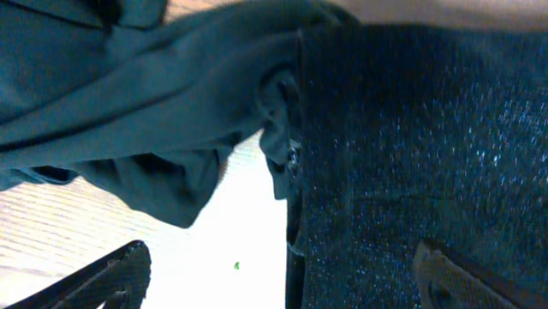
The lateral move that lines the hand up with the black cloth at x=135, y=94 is 9.3 cm to the left.
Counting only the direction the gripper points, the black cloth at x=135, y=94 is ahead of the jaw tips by 11.2 cm.
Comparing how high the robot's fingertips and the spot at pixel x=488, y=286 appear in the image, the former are higher.
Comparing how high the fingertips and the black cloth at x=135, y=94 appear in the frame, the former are lower.
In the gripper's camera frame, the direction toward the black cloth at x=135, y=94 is up.
